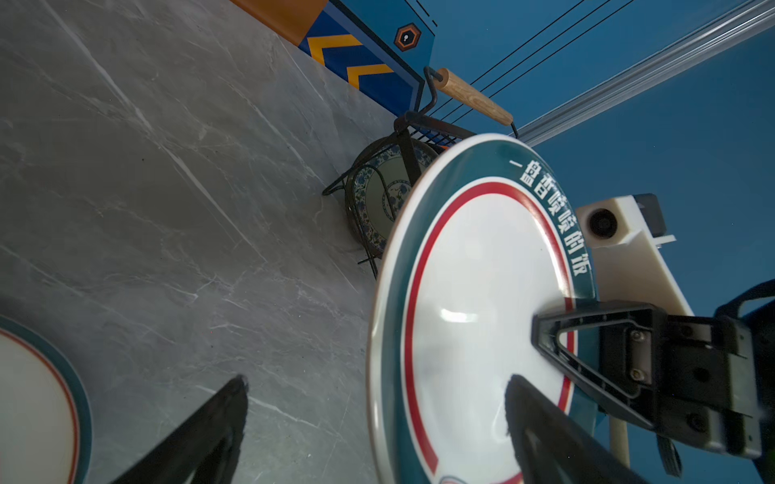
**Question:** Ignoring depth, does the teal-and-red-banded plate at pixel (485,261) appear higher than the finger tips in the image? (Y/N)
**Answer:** Y.

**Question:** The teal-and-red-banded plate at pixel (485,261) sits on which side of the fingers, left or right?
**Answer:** right

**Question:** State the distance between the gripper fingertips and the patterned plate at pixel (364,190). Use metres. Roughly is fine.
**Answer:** 0.30

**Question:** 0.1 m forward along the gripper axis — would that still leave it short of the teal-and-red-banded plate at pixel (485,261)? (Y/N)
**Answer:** N.

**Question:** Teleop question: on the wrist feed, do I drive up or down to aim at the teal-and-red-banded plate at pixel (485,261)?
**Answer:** up

